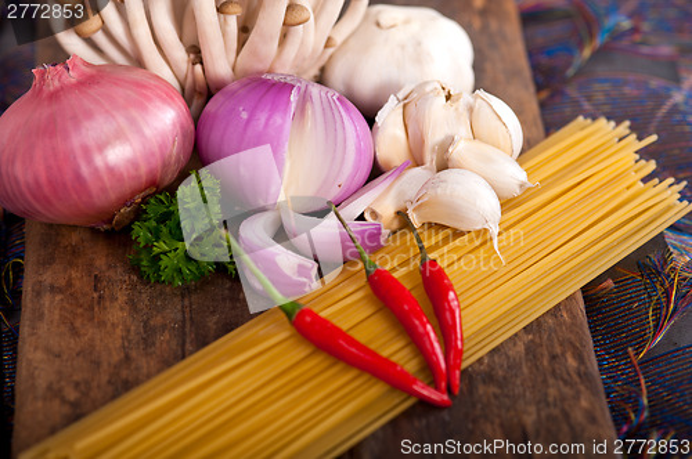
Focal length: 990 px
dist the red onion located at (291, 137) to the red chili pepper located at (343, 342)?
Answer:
2.9in
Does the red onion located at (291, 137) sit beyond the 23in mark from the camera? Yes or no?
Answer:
no
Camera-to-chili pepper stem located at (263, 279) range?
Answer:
11.5in
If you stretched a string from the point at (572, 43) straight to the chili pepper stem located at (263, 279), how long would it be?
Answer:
8.8in
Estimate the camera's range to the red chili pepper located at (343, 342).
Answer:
11.1in
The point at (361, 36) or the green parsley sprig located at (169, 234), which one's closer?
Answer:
the green parsley sprig located at (169, 234)
